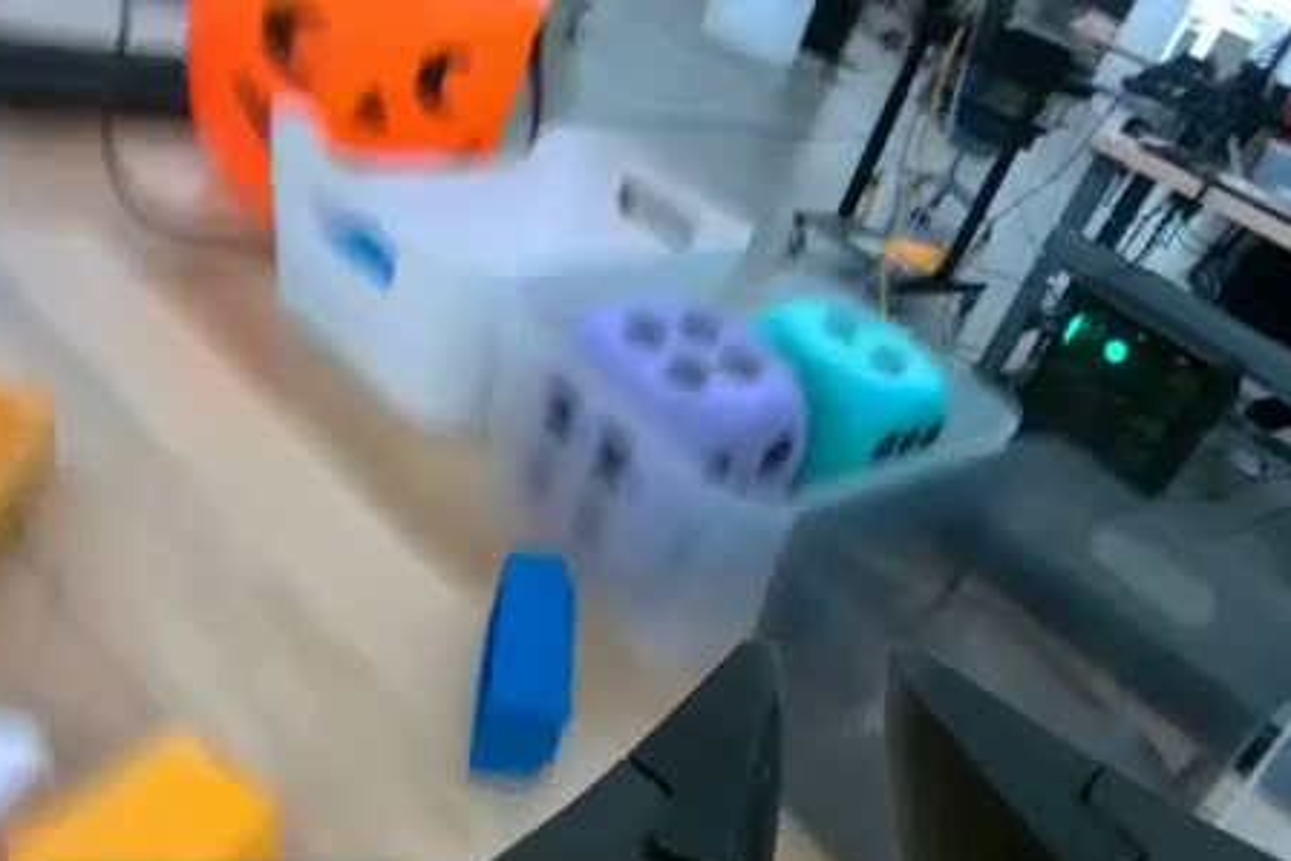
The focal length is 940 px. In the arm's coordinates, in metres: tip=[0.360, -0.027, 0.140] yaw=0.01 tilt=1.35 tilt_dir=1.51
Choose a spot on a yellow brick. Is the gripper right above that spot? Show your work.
Yellow brick: at (165, 810)
Going straight down, the gripper lands: below the picture
Gap right in the picture ~ -0.101 m
Gap up in the picture ~ 0.048 m
Picture right, in the arm's axes = (cos(yaw), sin(yaw)) = (cos(0.01), sin(0.01)) = (1.000, 0.010)
Picture up, in the arm's axes = (-sin(yaw), cos(yaw)) = (-0.010, 1.000)
Move = gap right * picture right + gap up * picture up = -0.101 * (1.000, 0.010) + 0.048 * (-0.010, 1.000) = (-0.101, 0.047) m
Goal = tip + move = (0.360, -0.027) + (-0.101, 0.047) = (0.259, 0.020) m
Distance to move = sqrt((-0.101)**2 + 0.047**2) = 0.111 m
Lined up (within 0.02 m)? 0.111 >= 0.02, so no
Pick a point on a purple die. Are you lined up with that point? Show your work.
Purple die: at (684, 358)
Going straight down, the gripper lands: below the picture
Gap right in the picture ~ -0.014 m
Gap up in the picture ~ 0.225 m
Picture right, in the arm's axes = (cos(yaw), sin(yaw)) = (cos(0.01), sin(0.01)) = (1.000, 0.010)
Picture up, in the arm's axes = (-sin(yaw), cos(yaw)) = (-0.010, 1.000)
Move = gap right * picture right + gap up * picture up = -0.014 * (1.000, 0.010) + 0.225 * (-0.010, 1.000) = (-0.016, 0.225) m
Goal = tip + move = (0.360, -0.027) + (-0.016, 0.225) = (0.344, 0.198) m
Distance to move = sqrt((-0.016)**2 + 0.225**2) = 0.226 m
Lined up (within 0.02 m)? 0.226 >= 0.02, so no
